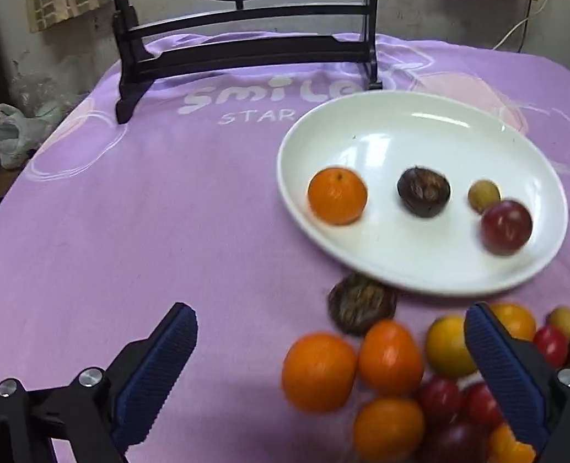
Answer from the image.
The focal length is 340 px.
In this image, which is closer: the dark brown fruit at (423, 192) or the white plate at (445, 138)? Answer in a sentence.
The dark brown fruit is closer to the camera.
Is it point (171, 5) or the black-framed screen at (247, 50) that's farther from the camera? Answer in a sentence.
The farther one is point (171, 5).
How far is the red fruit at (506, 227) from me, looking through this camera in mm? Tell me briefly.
Close to 200mm.
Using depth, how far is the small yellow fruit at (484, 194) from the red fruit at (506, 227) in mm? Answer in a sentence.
I get 48mm.
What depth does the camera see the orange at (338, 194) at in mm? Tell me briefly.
Looks like 237mm.
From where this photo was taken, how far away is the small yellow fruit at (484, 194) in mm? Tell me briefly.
239mm.
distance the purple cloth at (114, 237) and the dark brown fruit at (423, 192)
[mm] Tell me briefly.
260mm or so.
